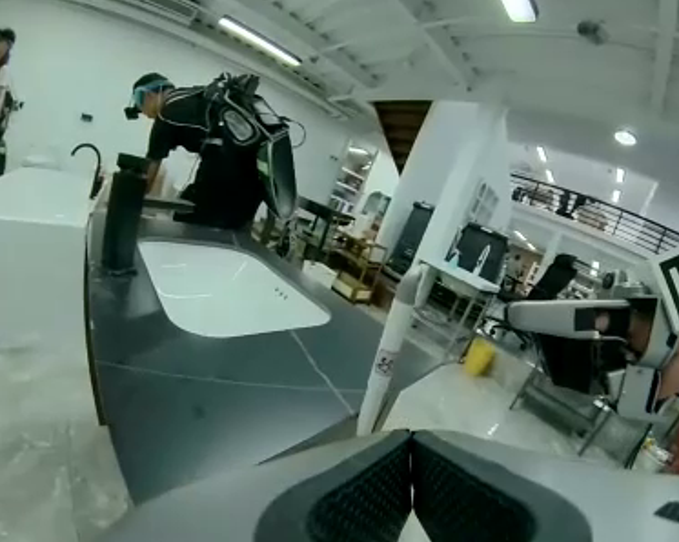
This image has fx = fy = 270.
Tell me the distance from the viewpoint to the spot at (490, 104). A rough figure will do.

237 cm

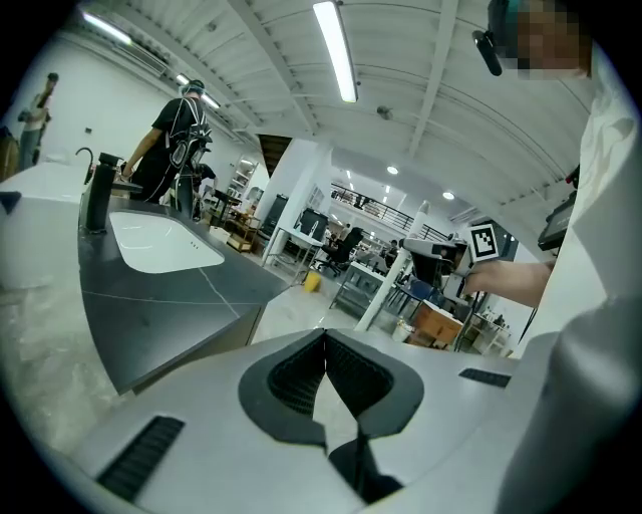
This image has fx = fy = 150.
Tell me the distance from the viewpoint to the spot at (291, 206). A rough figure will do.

260 cm

